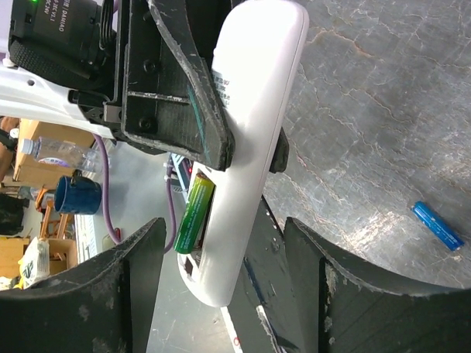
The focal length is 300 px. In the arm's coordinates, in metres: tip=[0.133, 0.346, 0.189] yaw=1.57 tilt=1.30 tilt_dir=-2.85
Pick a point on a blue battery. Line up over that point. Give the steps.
Blue battery: pixel (429, 218)
Going straight down, the gripper lands at: (223, 223)
Offset right in the picture ≈ 0.052 m
Offset up in the picture ≈ 0.015 m
Picture right, in the arm's axes = (cos(yaw), sin(yaw)) = (cos(1.57), sin(1.57)) = (0.001, 1.000)
Picture up, in the arm's axes = (-sin(yaw), cos(yaw)) = (-1.000, 0.001)
Move = offset right × picture right + offset up × picture up = 0.052 × (0.001, 1.000) + 0.015 × (-1.000, 0.001) = (-0.015, 0.052) m
New position = tip + move = (0.133, 0.346) + (-0.015, 0.052) = (0.118, 0.398) m
Distance to move = √((-0.015)² + 0.052²) = 0.054 m
Already lined up (within 0.02 m)? 0.054 ≥ 0.02, so no
